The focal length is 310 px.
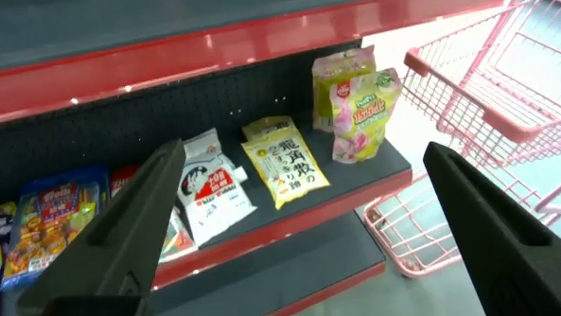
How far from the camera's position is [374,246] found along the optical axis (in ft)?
3.28

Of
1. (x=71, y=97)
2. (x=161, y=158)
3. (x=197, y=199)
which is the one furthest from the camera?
(x=197, y=199)

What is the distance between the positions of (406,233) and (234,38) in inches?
40.53

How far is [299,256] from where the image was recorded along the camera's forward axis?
0.98 meters

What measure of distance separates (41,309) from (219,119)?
711 millimetres

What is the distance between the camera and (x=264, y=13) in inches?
12.41

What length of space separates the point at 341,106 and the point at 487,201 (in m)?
0.55

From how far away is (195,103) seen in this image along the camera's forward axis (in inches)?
27.46

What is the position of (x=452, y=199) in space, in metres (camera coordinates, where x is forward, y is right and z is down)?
(0.106, 0.059, 0.014)

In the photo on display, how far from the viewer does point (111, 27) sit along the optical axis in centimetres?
30.4

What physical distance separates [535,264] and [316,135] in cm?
71.3

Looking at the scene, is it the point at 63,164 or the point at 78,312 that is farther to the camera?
the point at 63,164

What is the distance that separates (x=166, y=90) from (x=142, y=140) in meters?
0.14

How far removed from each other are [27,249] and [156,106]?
0.35 m

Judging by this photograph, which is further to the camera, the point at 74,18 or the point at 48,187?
the point at 48,187

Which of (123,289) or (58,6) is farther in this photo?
(58,6)

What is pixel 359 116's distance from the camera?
0.65 meters

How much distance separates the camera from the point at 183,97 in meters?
0.67

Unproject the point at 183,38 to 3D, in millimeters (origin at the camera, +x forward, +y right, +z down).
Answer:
(296, -93, -113)

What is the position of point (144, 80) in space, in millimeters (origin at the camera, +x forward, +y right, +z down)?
(296, -130, -73)

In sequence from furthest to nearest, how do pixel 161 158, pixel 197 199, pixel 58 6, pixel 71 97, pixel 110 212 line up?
pixel 197 199
pixel 58 6
pixel 71 97
pixel 161 158
pixel 110 212

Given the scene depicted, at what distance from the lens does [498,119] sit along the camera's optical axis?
0.53 metres

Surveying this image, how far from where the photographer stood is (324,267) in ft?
3.14
